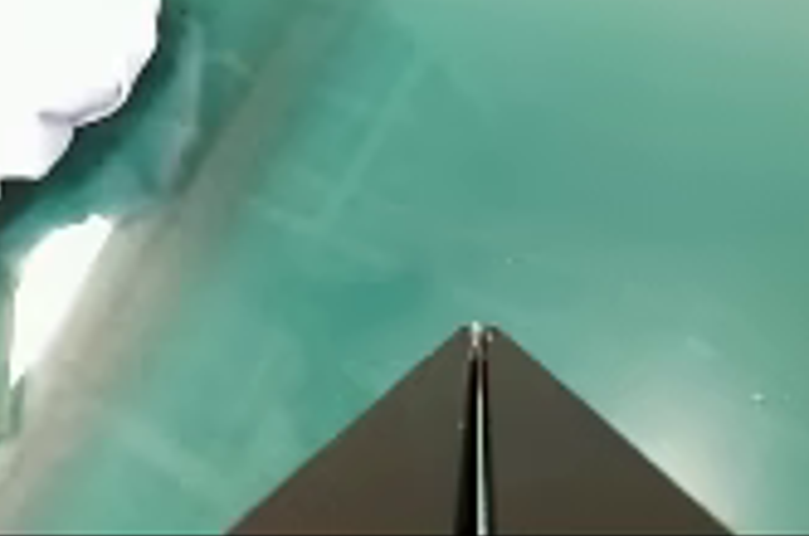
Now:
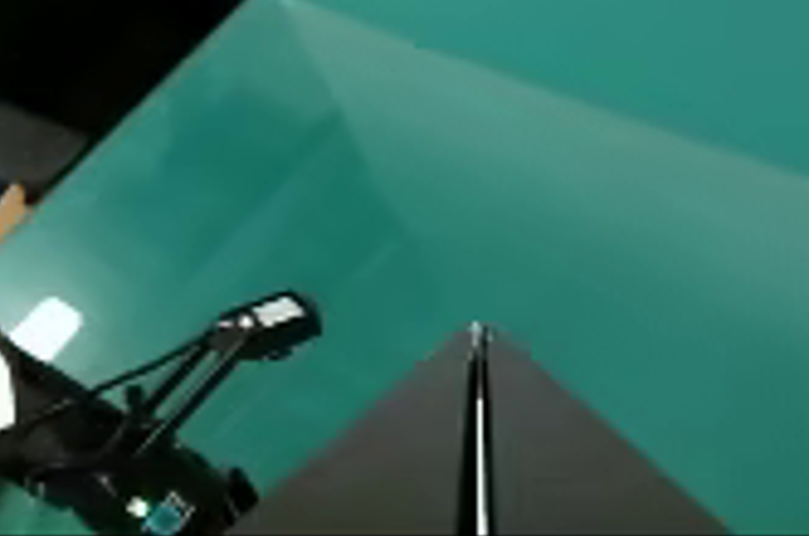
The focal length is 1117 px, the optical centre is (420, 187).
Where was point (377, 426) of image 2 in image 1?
on the gripper
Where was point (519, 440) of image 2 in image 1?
on the gripper
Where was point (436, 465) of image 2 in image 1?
on the gripper
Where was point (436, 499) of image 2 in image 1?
on the gripper
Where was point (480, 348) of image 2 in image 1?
on the gripper
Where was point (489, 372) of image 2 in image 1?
on the gripper
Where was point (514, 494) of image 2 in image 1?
on the gripper
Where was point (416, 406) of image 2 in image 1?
on the gripper
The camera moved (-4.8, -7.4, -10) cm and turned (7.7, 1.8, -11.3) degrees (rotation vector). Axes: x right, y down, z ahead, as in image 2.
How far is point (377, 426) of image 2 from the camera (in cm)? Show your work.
Same point in image 1: it moves with the camera, so can't triangulate
Depth ≈ 12.9 cm
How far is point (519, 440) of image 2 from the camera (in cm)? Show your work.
Same point in image 1: it moves with the camera, so can't triangulate
Depth ≈ 13.3 cm
